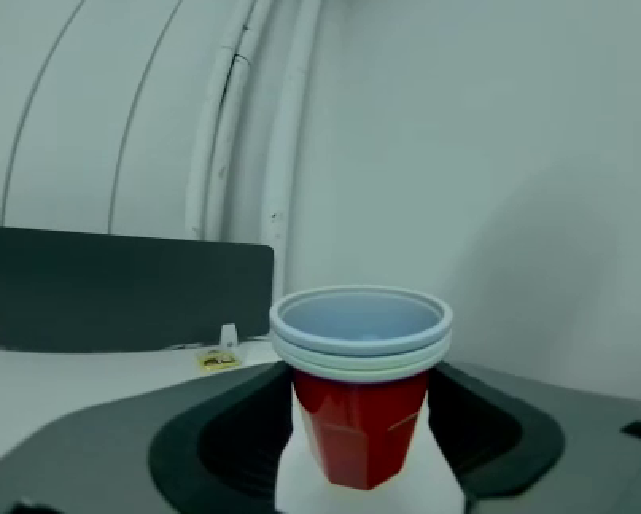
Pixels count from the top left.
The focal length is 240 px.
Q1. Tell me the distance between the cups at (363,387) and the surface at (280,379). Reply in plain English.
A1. Roughly 2.9 cm.

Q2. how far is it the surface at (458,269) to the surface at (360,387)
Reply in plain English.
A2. Around 52.4 cm, point to point.

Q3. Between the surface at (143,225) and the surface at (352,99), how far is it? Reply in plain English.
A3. 81.3 cm or so.

